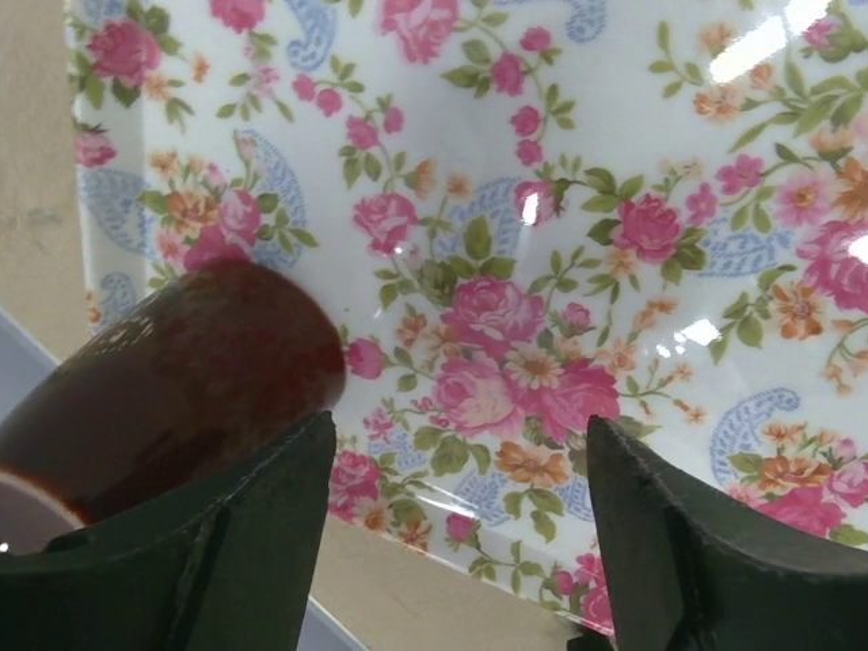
**Turning the photo upside down by flipping it top to bottom, on which side would the brown cup appear, left or right?**
left

**If the gripper needs to retreat from the brown cup, does it go left or right from the camera's viewpoint?**
right

**If something struck the floral tray located at column 672, row 216 on its left as seen in the photo, would the floral tray located at column 672, row 216 move toward the edge or the middle of the frame?**
the edge

